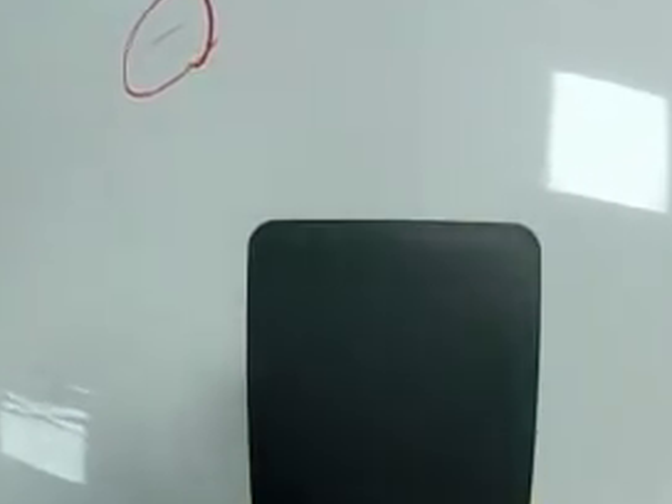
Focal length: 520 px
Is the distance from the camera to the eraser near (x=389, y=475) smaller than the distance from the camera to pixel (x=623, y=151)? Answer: yep
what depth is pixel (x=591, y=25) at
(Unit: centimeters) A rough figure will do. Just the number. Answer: 18
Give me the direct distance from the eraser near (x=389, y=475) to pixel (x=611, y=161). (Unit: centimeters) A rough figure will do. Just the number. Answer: 15
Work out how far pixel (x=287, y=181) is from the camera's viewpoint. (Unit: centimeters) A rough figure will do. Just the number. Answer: 19
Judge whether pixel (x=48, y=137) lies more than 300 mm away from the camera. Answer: nope
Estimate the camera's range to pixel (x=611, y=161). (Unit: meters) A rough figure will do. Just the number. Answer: 0.18
